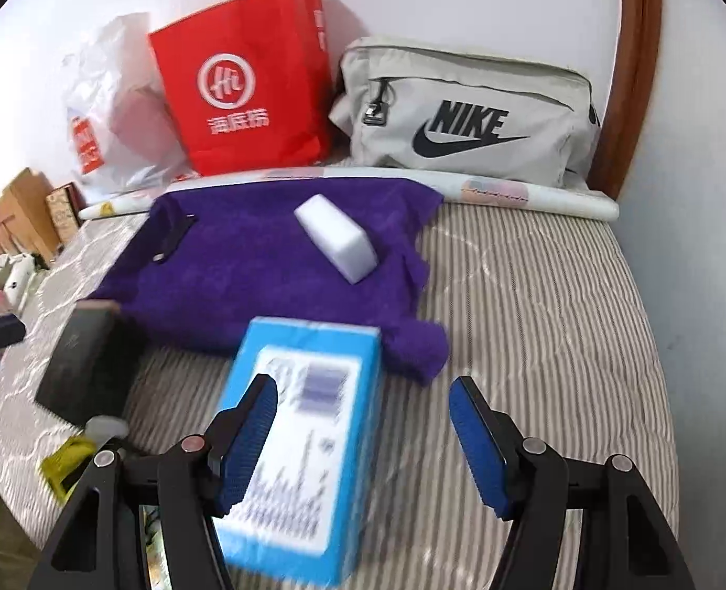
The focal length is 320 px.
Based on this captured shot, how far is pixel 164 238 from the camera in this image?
36.9 centimetres

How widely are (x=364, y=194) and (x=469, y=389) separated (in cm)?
28.6

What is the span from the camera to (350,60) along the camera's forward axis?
336 millimetres

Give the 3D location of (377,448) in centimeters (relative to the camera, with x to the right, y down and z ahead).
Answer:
(1.0, 10.8, 21.0)

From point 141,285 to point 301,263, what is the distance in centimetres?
20.2

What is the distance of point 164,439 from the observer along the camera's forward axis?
8.47 inches

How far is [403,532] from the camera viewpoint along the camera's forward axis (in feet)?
0.56

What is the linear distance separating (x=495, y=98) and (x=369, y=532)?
0.44 m

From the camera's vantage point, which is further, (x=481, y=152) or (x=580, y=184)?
(x=580, y=184)

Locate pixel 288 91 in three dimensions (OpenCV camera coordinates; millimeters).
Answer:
(-98, -265, 352)

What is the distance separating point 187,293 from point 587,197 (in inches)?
19.30

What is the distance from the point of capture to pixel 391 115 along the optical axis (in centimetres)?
34.7

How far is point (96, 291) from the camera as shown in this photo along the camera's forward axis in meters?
0.27

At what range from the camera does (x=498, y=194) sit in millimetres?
343

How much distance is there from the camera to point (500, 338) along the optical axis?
0.26 meters

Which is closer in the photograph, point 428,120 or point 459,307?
point 459,307

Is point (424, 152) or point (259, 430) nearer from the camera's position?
point (259, 430)

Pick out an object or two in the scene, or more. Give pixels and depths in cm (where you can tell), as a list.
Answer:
- blue box (300,444): 15.8 cm
- black strap (174,237): 36.8 cm
- rolled mat (515,195): 34.0 cm
- white sponge block (339,242): 25.7 cm
- red paper bag (247,82): 34.0 cm
- dark green book (82,365)
